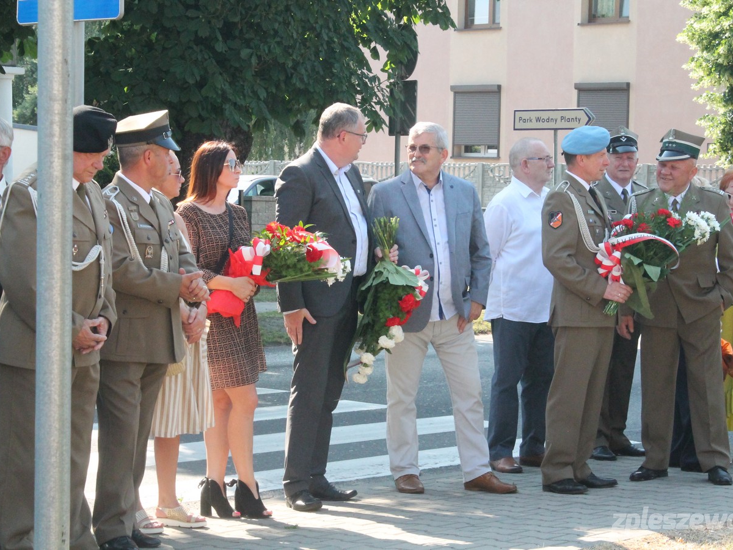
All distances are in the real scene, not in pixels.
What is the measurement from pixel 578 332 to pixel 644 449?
1.19 metres

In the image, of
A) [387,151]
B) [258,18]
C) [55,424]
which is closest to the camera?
[55,424]

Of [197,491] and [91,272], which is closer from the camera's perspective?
[91,272]

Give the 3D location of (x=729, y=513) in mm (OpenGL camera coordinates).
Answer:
(2146, -1409, -6108)

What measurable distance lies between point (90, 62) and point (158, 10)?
1.18 meters

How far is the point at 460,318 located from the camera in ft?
22.6

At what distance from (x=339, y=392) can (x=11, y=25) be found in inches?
293

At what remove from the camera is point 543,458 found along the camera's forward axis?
683 centimetres

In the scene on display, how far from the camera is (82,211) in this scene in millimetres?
4759

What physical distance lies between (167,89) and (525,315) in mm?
6049

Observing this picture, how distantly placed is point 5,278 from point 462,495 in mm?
3424

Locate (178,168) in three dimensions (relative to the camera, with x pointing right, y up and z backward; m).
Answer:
(-1.04, 0.59, -5.76)

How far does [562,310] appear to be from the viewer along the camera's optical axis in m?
6.84

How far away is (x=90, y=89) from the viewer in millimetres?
12260

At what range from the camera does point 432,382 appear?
11.7 m

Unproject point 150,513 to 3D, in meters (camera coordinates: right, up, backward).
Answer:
(-1.28, -1.42, -6.19)

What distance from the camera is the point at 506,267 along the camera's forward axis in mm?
7865

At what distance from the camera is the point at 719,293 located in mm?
7183

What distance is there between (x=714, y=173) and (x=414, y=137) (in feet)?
87.5

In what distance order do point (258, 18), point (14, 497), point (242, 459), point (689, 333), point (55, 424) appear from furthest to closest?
1. point (258, 18)
2. point (689, 333)
3. point (242, 459)
4. point (14, 497)
5. point (55, 424)

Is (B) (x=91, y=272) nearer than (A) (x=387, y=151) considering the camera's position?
Yes

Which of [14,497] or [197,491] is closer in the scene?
[14,497]

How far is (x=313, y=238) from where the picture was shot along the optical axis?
583 centimetres
